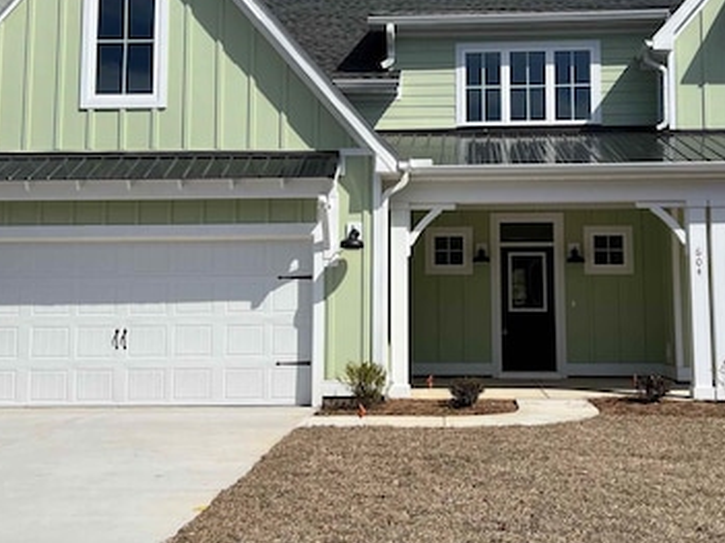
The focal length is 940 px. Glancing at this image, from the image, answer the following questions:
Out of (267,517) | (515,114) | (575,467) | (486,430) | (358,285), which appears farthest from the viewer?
(515,114)

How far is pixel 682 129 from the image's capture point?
1363cm

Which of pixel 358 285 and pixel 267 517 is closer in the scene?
pixel 267 517

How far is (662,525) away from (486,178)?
6.77 meters

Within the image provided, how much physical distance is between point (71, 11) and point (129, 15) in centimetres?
76

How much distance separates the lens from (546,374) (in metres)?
14.9

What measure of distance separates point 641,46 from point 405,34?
3.77 meters

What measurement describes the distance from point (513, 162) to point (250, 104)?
351 cm

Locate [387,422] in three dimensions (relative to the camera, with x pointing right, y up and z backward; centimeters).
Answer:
(29, -167, -1064)

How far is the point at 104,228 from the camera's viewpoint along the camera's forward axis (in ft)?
39.8

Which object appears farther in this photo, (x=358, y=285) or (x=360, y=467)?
(x=358, y=285)

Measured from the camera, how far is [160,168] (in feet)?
38.6

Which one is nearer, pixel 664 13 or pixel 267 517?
pixel 267 517

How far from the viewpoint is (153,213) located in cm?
1209

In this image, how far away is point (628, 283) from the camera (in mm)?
14744

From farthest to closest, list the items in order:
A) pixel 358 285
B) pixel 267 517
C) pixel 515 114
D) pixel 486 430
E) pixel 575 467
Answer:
1. pixel 515 114
2. pixel 358 285
3. pixel 486 430
4. pixel 575 467
5. pixel 267 517

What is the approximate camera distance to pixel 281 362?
12.0 meters

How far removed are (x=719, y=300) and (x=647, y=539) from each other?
23.1 feet

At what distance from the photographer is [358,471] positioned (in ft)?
25.9

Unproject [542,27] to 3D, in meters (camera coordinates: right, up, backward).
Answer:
(2.84, 3.86, -14.42)

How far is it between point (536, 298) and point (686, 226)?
3.38 meters

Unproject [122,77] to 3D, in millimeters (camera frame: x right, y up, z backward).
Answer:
(-3108, 2537, -12286)

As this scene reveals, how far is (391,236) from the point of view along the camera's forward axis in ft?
41.0
